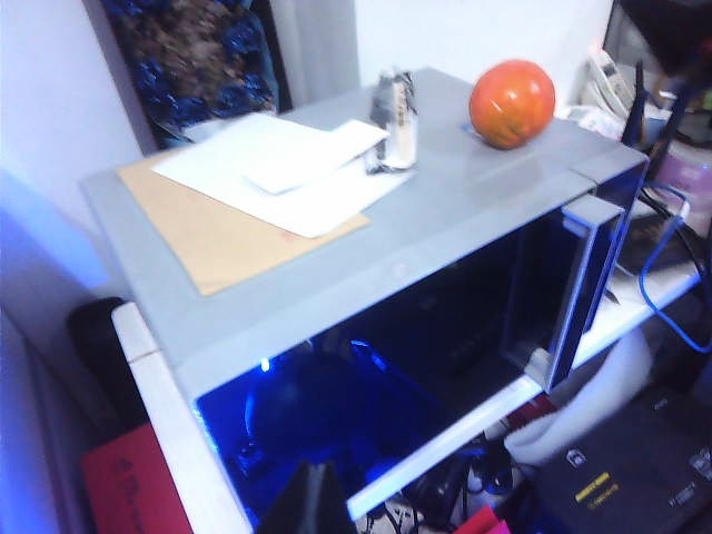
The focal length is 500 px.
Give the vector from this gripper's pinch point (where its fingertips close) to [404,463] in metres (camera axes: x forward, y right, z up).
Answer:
(0.432, 0.050, -0.165)

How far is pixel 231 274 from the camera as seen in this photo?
0.366 m

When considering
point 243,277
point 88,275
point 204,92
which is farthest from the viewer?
point 88,275

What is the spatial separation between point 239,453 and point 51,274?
24.96 inches

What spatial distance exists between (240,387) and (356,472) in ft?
0.832

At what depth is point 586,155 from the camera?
473 mm

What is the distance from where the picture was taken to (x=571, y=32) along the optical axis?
0.970m

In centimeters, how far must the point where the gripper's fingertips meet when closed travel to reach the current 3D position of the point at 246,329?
24.1

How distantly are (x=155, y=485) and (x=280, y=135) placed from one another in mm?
507

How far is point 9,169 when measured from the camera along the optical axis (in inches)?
28.25

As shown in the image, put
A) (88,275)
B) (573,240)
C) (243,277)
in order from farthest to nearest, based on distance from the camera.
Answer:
(88,275) → (573,240) → (243,277)

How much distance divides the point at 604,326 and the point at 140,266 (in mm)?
556

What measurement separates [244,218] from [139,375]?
1.198 feet

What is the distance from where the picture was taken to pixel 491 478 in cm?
86.6

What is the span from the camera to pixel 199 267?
0.374 meters

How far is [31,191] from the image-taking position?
0.746 metres

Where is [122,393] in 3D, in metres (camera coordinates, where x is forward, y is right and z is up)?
(0.947, -0.452, -0.233)

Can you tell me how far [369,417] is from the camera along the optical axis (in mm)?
553

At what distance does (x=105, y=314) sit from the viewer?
0.869 metres

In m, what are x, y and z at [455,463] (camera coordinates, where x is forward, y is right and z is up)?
(0.876, 0.156, -0.338)

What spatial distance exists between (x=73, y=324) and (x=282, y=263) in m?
0.649

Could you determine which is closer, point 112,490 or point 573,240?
point 573,240

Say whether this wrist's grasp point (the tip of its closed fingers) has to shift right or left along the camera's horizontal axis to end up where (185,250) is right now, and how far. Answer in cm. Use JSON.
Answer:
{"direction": "left", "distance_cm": 12.9}

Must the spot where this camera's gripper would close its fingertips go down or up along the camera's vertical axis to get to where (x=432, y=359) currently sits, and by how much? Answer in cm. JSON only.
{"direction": "down", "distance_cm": 7.0}

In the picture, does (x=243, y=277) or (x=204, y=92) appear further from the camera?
(x=204, y=92)

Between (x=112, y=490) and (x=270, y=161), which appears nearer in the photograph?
(x=270, y=161)

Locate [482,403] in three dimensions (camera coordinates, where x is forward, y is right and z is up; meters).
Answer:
(0.564, 0.130, -0.151)
